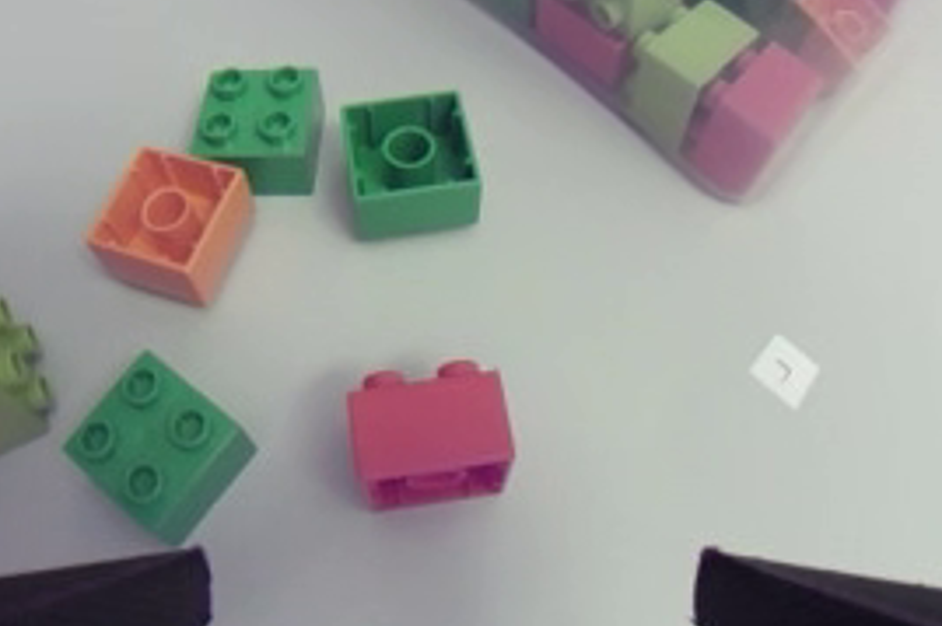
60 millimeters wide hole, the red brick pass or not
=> yes
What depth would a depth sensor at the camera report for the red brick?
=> 158 millimeters
